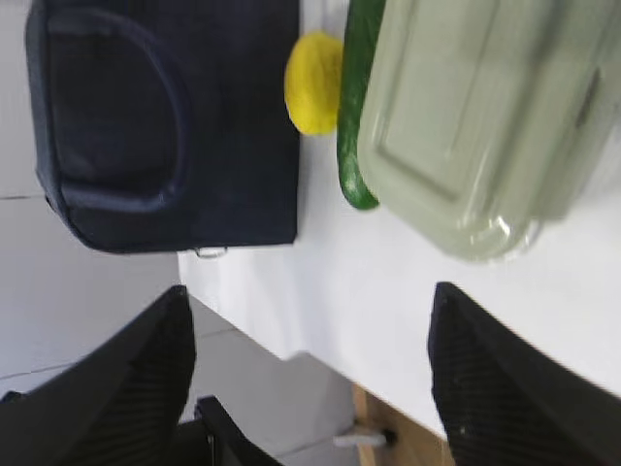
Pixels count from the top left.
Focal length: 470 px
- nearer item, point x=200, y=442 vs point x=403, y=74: point x=403, y=74
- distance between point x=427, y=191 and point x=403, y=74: 5 cm
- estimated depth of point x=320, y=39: 33 cm
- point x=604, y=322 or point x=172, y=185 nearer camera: point x=604, y=322
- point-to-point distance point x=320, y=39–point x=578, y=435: 31 cm
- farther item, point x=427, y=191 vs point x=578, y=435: point x=427, y=191
